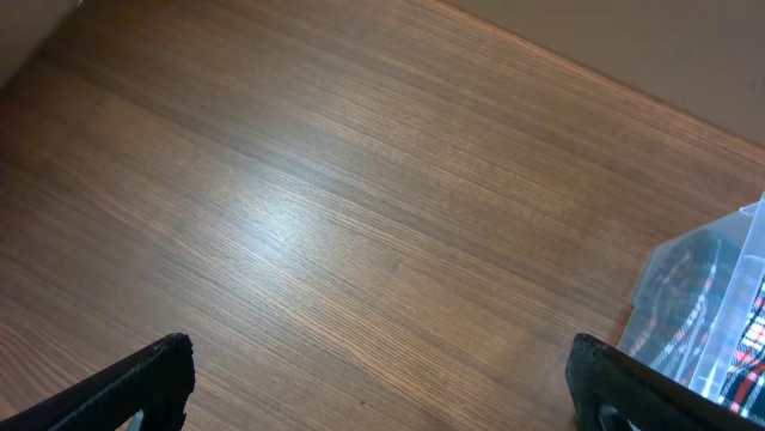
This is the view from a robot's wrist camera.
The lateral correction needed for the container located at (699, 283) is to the right.
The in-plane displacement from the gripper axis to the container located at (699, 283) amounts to 22 cm to the right and 9 cm down.
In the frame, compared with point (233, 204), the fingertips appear lower.
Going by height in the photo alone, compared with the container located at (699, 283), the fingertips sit lower.
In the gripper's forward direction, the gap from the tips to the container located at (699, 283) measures 15 cm.
